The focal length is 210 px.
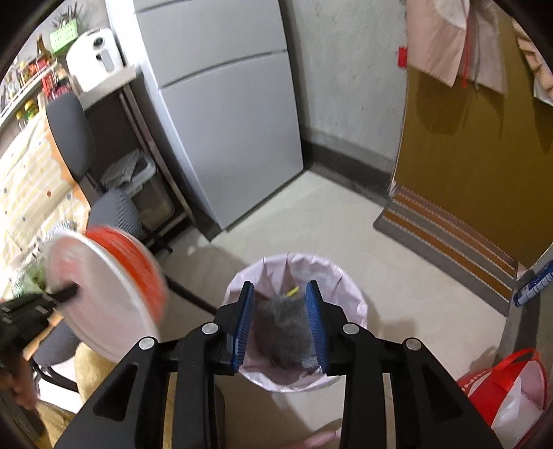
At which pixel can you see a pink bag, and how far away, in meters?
[345, 287], 0.379 meters

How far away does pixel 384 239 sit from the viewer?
0.731 meters

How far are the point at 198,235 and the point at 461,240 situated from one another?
1136mm

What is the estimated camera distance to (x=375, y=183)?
33.73 inches

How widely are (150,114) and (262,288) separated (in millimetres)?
674

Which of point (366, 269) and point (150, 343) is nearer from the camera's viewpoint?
point (150, 343)

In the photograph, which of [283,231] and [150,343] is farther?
[283,231]

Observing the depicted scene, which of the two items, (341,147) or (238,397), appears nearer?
(238,397)

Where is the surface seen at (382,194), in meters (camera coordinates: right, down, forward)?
(0.463, -0.182, 0.864)

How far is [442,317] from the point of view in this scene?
19.87 inches

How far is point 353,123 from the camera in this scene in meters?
0.740

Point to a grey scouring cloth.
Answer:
(283, 332)

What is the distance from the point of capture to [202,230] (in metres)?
0.909

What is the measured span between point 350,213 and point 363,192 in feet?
0.489

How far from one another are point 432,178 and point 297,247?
22.32 inches

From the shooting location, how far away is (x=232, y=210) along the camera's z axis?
84.3 cm

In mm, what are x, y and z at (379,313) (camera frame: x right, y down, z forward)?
(311, 238, 574)

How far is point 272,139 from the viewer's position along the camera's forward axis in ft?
2.578

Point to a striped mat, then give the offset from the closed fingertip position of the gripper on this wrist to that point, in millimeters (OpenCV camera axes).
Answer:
(449,235), offset (695, -38, 534)

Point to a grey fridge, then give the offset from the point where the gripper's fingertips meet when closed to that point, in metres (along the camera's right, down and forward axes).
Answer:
[224,121], offset (-0.175, -0.404, 0.470)

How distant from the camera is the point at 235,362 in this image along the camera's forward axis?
65 millimetres

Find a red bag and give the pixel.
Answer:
(501, 390)
